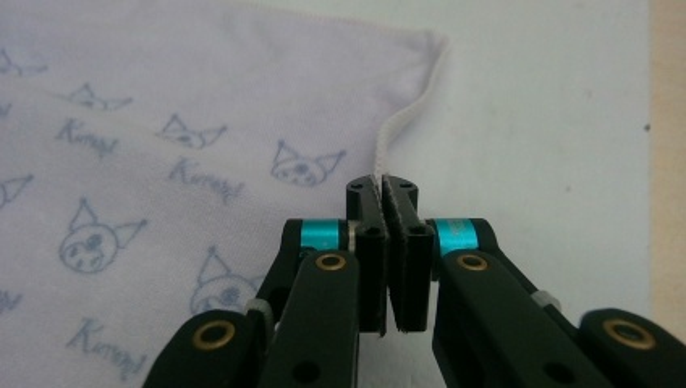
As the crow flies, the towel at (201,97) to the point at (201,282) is 9.2 cm.
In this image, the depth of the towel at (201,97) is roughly 16.9 cm.
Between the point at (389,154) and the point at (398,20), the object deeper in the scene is the point at (398,20).
